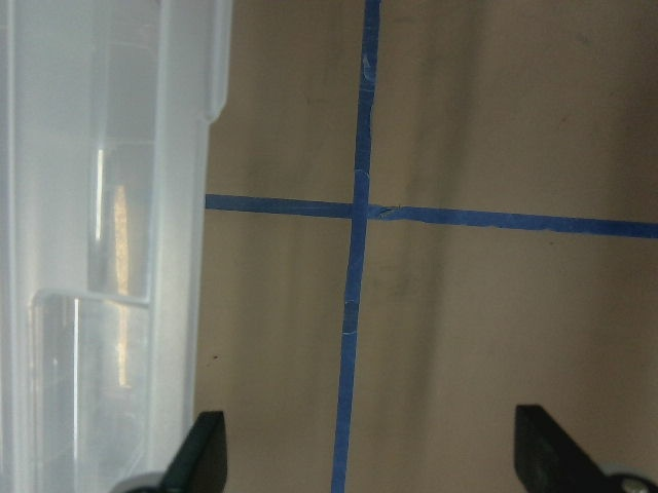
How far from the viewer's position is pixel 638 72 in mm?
289

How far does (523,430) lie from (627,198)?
0.753 feet

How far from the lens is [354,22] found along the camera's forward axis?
0.29m

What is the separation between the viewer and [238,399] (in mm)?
340

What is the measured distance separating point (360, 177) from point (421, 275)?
77 mm

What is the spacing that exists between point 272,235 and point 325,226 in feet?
0.12

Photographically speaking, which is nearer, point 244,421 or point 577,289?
point 577,289

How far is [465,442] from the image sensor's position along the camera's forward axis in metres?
0.34

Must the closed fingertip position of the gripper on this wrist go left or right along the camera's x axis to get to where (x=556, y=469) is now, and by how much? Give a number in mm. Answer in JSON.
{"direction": "right", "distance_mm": 44}

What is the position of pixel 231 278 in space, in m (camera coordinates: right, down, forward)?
(-0.067, 0.021, 0.324)

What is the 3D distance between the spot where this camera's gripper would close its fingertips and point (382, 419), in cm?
19.2

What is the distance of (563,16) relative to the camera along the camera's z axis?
285 mm

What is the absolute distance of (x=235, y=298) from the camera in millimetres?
326

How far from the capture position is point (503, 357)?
327mm

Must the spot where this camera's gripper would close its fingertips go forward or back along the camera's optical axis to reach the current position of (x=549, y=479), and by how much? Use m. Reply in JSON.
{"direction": "back", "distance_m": 0.039}

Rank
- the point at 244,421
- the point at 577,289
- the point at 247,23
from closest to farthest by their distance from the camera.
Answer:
the point at 247,23 < the point at 577,289 < the point at 244,421

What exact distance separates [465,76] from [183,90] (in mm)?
167

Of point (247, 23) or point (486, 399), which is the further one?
point (486, 399)

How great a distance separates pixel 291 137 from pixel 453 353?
18.2cm

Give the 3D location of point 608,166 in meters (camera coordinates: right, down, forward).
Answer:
(0.175, -0.051, 0.301)

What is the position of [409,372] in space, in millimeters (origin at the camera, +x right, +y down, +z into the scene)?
(55, 86, 332)

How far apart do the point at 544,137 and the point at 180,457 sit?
0.909 feet

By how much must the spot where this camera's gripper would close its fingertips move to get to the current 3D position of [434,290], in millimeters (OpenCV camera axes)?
(57, -30, 160)

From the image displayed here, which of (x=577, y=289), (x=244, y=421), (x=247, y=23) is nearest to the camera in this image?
(x=247, y=23)

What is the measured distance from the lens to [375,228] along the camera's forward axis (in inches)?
12.35

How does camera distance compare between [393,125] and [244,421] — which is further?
[244,421]

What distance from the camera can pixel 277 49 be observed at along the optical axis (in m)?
0.29
